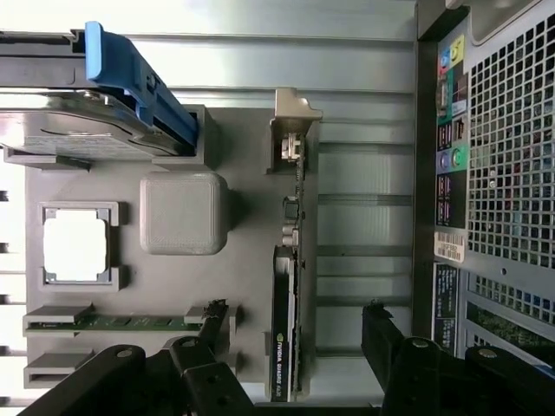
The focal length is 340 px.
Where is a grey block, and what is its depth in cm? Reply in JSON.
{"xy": [185, 212], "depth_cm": 11.5}
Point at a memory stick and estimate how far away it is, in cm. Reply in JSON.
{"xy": [114, 321], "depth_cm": 23.9}
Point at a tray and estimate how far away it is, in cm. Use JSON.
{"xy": [251, 259], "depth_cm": 25.8}
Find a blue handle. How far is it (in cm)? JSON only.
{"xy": [139, 87], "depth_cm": 11.4}
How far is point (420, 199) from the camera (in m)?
0.247
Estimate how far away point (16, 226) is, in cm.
26.1
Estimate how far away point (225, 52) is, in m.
0.259
